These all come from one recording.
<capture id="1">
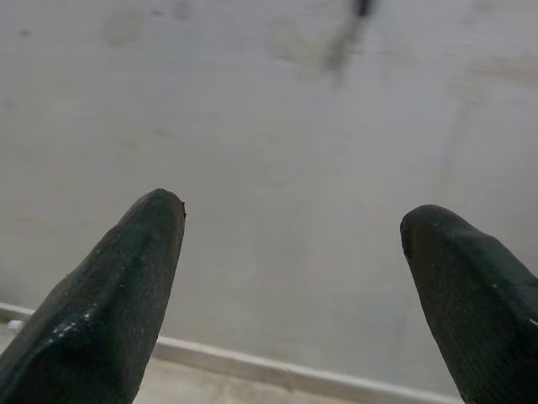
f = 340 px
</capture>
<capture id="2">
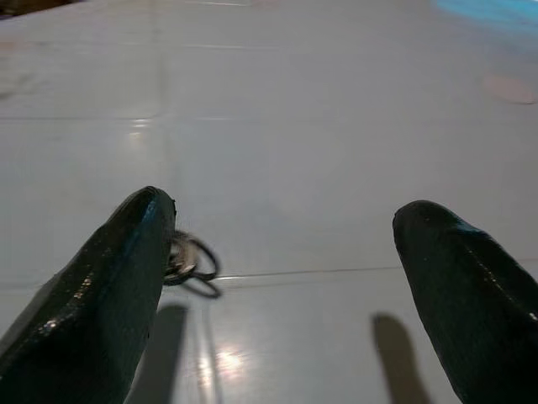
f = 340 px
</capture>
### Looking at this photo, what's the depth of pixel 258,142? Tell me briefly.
About 20.3 cm.

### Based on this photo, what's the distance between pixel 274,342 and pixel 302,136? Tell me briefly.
Somewhere around 12.7 cm.

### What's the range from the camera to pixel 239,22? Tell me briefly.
Somewhere near 33.4 cm.

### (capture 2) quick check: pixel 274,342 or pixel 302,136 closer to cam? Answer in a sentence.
Pixel 274,342 sits closer.

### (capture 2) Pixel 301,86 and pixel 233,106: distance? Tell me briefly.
Somewhere around 5.8 cm.

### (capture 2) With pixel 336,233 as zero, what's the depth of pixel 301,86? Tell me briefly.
Roughly 9.4 cm.

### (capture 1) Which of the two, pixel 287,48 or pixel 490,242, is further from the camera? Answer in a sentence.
Pixel 287,48 is farther.

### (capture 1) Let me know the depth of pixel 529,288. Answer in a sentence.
I'd say 6.1 cm.

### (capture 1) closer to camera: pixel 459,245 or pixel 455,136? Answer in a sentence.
Pixel 459,245 is the nearer one.

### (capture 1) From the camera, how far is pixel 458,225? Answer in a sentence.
That's 8.1 cm.

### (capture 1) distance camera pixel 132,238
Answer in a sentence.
It's roughly 7.1 cm from the lens.

